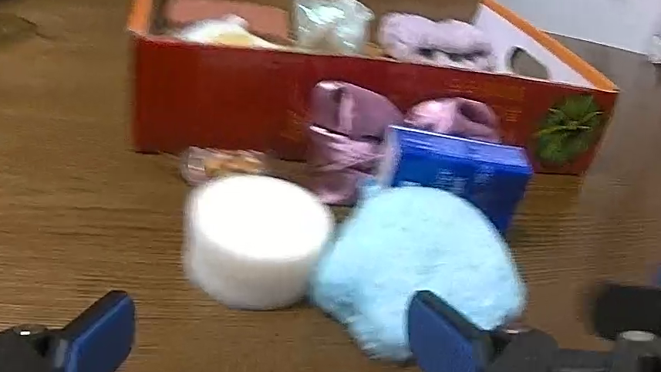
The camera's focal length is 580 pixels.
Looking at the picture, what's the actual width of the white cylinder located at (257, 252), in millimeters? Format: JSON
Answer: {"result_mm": 60}
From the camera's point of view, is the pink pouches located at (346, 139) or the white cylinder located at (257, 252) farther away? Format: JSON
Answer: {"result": "pink pouches"}
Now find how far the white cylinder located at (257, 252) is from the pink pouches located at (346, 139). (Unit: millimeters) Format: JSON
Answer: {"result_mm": 92}
